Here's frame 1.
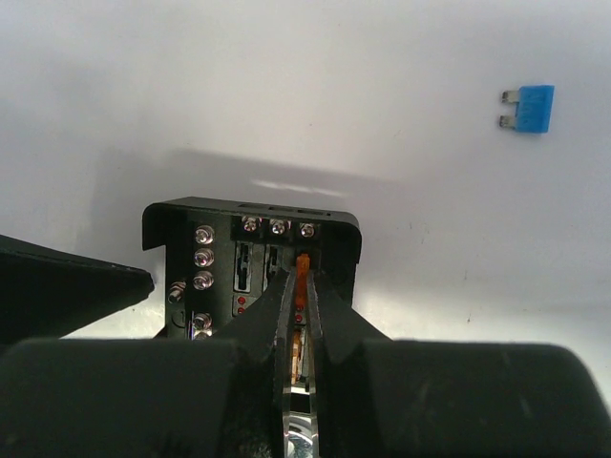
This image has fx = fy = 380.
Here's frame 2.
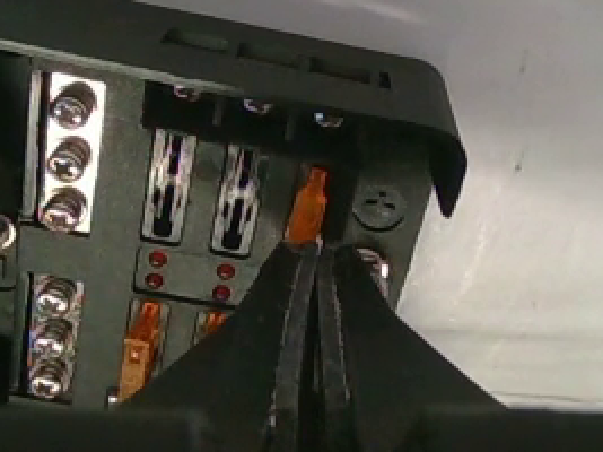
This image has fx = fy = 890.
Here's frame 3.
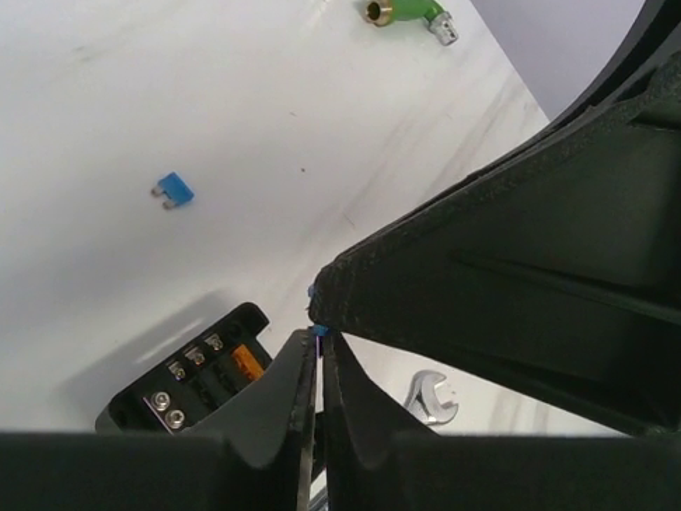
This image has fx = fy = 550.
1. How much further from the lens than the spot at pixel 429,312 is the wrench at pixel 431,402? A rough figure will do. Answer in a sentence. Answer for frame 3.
The wrench at pixel 431,402 sits 21 cm further back.
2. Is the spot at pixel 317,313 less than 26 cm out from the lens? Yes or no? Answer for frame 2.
Yes.
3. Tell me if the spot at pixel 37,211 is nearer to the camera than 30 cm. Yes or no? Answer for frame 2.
Yes.
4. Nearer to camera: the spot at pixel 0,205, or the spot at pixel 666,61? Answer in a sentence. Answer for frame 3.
Pretty sure it's the spot at pixel 666,61.
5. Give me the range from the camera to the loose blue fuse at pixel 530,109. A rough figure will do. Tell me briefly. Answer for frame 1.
Around 15 cm.
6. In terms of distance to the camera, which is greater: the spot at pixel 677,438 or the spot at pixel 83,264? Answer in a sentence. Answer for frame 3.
I think the spot at pixel 83,264.
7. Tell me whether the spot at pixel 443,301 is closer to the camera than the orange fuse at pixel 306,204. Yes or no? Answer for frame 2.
No.
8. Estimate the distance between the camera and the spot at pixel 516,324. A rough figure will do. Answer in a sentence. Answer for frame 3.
That's 12 cm.
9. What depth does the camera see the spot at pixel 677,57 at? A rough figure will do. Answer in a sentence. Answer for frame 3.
I'd estimate 10 cm.
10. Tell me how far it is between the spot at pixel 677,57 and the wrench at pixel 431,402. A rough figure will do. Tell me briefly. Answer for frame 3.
Around 27 cm, point to point.
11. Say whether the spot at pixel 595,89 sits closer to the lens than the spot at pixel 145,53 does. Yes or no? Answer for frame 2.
No.
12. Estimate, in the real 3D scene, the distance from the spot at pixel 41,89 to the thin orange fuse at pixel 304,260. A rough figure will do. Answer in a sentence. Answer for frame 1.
I get 15 cm.
